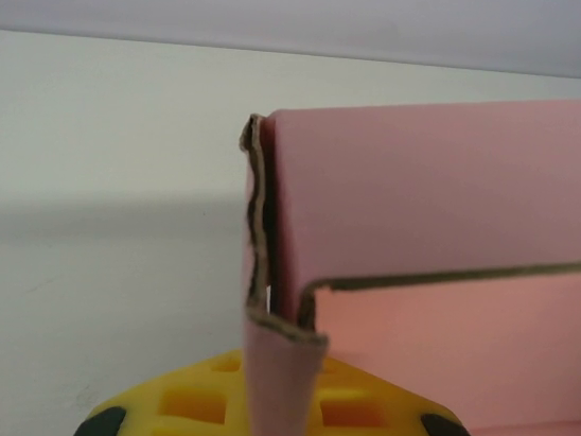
Q1. I need to know: is the point at [243, 109] nearer the camera than the point at [45, 121] is?
[A] No [B] Yes
A1. [A]

Q2. Is the point at [126, 311] further away from the camera than the point at [319, 94]?
[A] Yes [B] No
A2. [B]

Q3. closer one? the point at [328, 425] / the point at [143, 136]
[A] the point at [143, 136] [B] the point at [328, 425]
A3. [B]

Q4. For this image, determine the depth of the point at [200, 87].
[A] 201.6 cm [B] 19.7 cm [C] 92.8 cm [D] 42.7 cm
A4. [D]

Q5. Roughly how far is the point at [143, 136] from the point at [328, 425] in the actual scene?
[A] 21.5 cm [B] 33.9 cm
A5. [B]

Q6. Give me the direct distance from the point at [200, 87] to the point at [243, 109].
[A] 2.7 cm [B] 20.7 cm [C] 5.3 cm [D] 10.5 cm
A6. [C]

